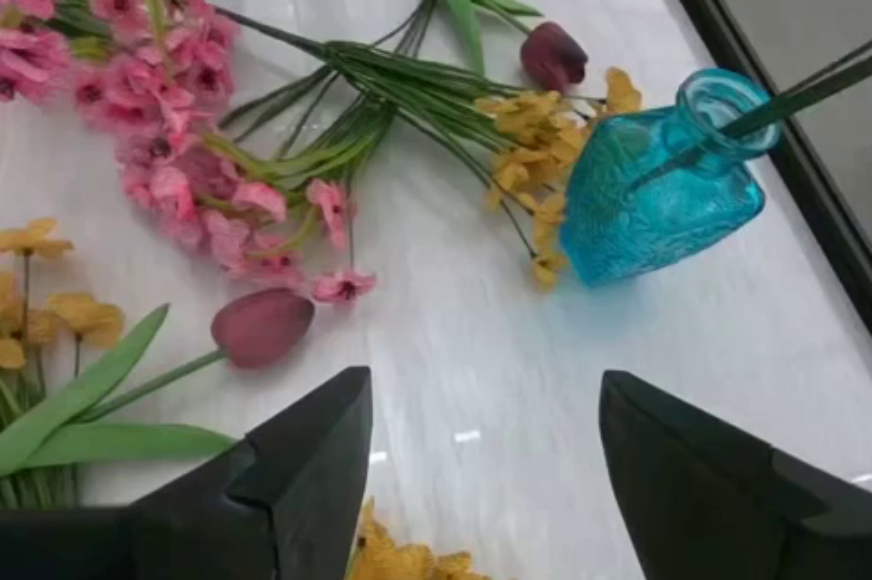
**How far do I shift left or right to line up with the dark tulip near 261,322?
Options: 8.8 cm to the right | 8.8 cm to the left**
8.8 cm to the left

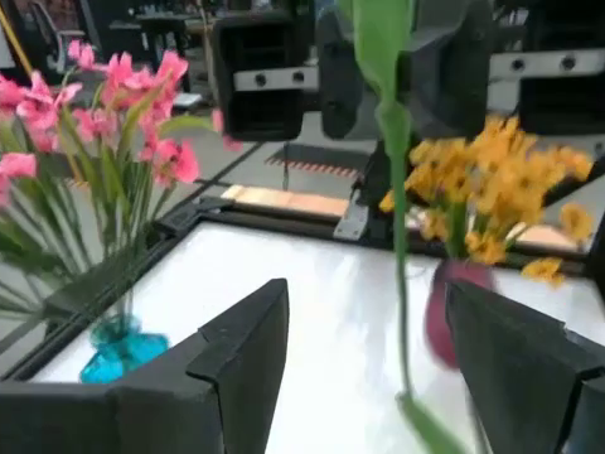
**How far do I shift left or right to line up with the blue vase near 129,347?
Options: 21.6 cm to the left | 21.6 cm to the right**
21.6 cm to the left

